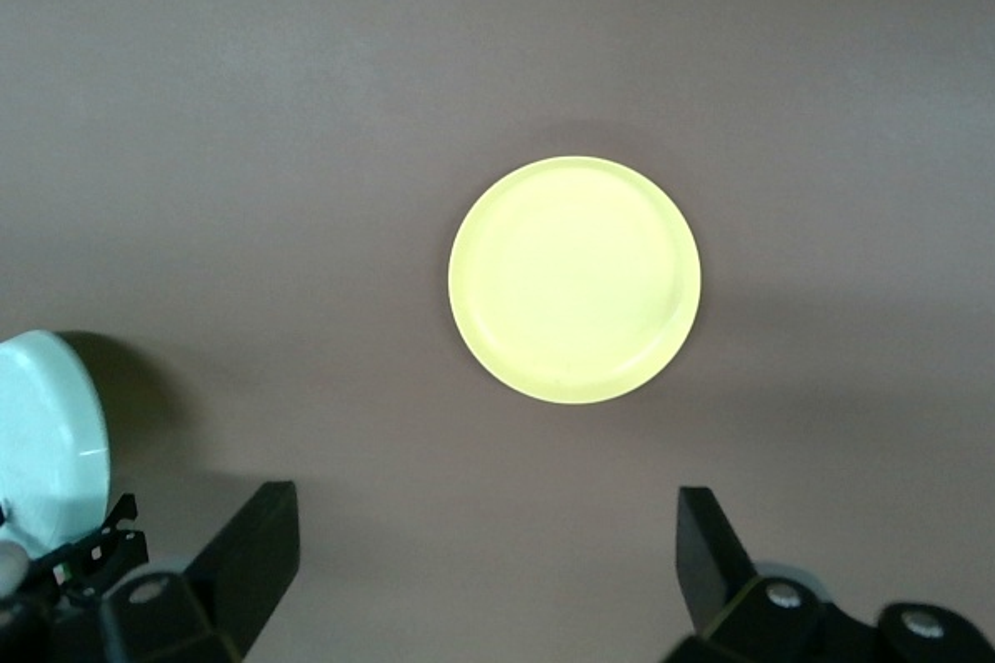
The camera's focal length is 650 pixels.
> Is the yellow plate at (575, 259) leftward or rightward of the gripper?
right
> After a 20 cm push forward along its pointing axis, is the end effector still shy of the yellow plate?
yes
